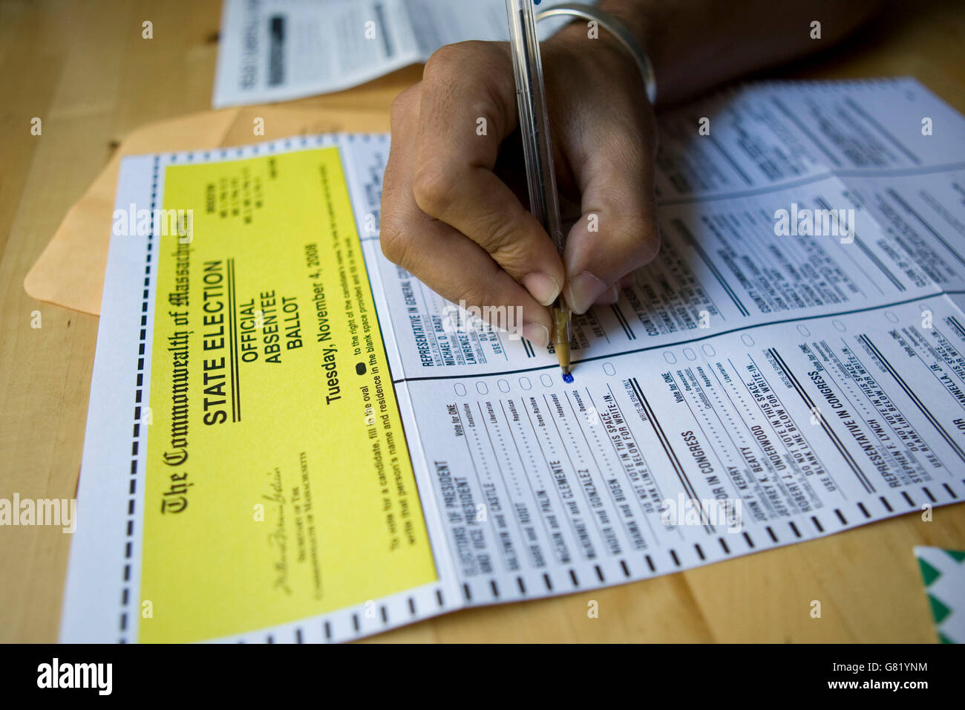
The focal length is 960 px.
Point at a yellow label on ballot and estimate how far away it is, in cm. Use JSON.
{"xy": [270, 411], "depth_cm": 32.8}
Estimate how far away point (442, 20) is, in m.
0.50
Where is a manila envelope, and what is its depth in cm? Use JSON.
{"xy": [185, 132], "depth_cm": 44.5}
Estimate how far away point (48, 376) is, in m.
0.34
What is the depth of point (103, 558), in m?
0.29
